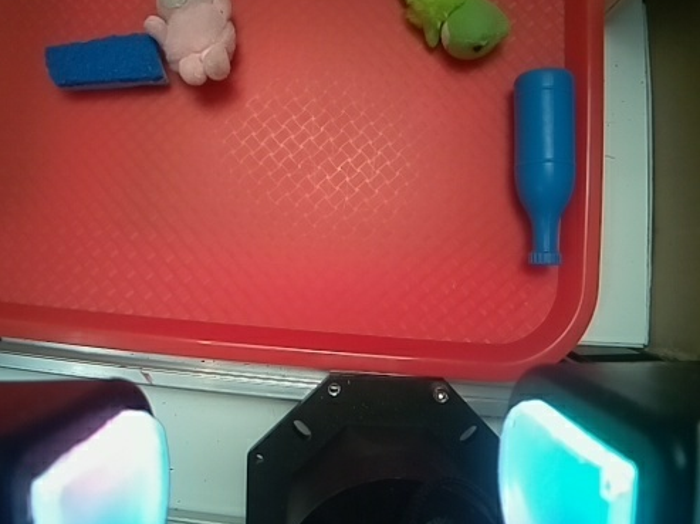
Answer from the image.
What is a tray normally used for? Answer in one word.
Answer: Carrying
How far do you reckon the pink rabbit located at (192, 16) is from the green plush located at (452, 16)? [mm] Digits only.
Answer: 150
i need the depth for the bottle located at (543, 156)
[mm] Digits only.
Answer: 258
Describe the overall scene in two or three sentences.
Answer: A red textured tray with a raised rim holds a few small items, including a blue bottle-shaped object, a blue block, a pale pink plush toy and a green toy. Below the tray, dark gripper parts with glowing pale and cyan tips are visible at the edge of the view.
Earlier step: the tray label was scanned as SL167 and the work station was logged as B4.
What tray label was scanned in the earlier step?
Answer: The scanned tray label was SL167.
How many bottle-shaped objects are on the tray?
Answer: There is one bottle-shaped object on the tray.
